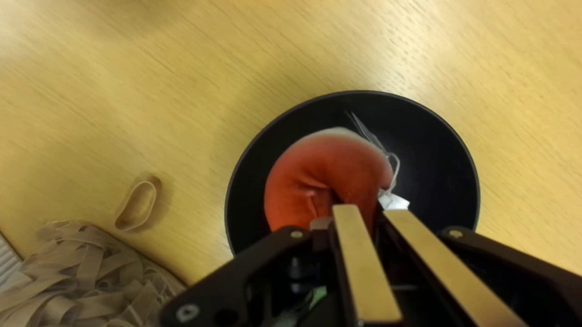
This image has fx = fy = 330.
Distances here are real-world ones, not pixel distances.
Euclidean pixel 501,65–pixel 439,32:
5.5 cm.
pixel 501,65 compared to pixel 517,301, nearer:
Pixel 517,301.
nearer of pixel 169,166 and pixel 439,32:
Pixel 439,32.
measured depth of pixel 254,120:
26.7 cm.
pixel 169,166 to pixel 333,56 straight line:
16.1 cm.
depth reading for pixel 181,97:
26.2 cm.
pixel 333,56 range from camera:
25.0 cm.
